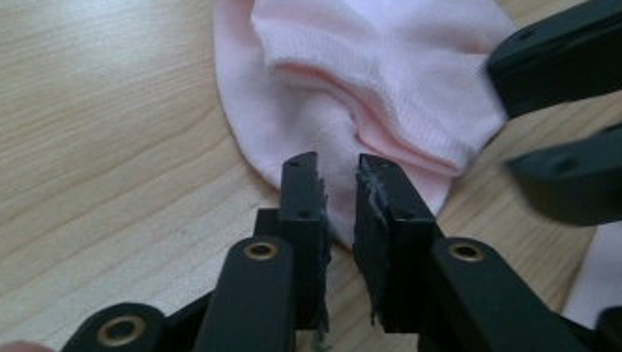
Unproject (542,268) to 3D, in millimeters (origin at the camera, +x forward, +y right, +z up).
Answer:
(116, 65, -26)

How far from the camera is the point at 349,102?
10.5 cm

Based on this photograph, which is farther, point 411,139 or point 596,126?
point 596,126

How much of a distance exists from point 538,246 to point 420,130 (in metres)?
0.048

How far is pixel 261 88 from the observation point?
0.409 feet

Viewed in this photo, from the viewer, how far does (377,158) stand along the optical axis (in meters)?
0.091

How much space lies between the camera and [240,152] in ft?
0.392

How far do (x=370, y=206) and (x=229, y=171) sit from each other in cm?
4.9

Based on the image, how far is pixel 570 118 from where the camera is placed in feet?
0.487

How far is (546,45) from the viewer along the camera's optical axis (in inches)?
3.85

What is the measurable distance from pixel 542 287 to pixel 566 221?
34 millimetres

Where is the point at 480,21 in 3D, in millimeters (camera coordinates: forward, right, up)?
(137, 56, 51)

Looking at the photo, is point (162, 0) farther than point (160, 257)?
Yes

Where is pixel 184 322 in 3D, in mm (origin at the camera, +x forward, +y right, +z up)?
(64, -20, -24)

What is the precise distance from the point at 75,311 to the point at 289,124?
7.1 cm

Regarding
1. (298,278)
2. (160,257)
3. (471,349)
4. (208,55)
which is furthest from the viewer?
(208,55)

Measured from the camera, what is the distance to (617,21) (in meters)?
0.091

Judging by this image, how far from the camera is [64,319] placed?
9.0cm

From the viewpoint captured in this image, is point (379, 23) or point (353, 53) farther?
point (379, 23)

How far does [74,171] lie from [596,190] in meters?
0.123

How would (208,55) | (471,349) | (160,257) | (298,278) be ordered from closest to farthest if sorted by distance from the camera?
(471,349) → (298,278) → (160,257) → (208,55)

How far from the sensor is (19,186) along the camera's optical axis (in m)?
0.104
